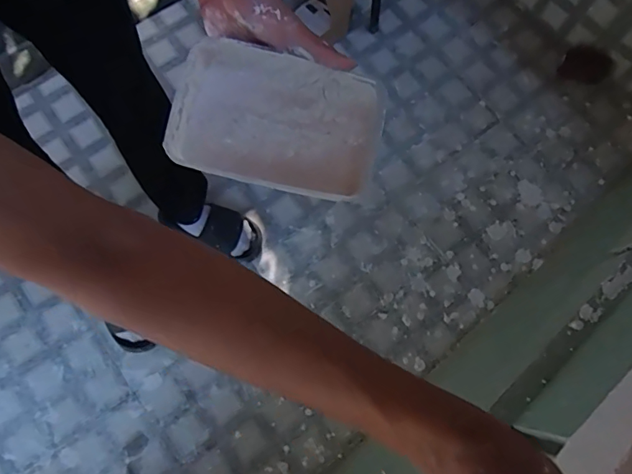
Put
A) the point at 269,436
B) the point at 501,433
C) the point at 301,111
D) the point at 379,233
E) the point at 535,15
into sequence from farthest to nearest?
the point at 535,15 → the point at 379,233 → the point at 269,436 → the point at 301,111 → the point at 501,433

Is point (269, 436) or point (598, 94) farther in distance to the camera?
point (598, 94)

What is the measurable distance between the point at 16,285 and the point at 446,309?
1049 millimetres

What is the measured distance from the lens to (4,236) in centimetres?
25.4

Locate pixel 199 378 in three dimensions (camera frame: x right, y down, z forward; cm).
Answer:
(-27.1, 32.9, 109.3)

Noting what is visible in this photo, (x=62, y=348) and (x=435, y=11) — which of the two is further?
(x=435, y=11)

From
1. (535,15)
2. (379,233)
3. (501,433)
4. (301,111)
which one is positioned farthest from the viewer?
(535,15)

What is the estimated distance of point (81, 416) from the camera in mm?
1070

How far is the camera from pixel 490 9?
4.463ft

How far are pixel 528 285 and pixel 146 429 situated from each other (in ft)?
3.196

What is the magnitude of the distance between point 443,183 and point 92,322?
945mm

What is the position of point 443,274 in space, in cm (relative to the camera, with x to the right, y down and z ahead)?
(32.3, 9.5, 118.2)

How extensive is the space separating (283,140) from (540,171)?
1073mm

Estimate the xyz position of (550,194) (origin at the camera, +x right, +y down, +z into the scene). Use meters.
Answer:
(0.626, -0.114, 1.248)

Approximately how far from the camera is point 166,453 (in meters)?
1.052

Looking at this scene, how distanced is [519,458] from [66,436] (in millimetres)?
1096

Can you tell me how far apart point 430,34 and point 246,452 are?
3.968 ft

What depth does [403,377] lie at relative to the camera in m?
0.292

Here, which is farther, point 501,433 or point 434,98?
point 434,98

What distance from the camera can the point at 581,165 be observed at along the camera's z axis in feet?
4.160

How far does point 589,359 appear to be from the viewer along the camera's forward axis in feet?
1.884

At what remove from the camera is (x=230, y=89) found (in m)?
0.409

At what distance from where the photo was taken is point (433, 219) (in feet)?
4.003
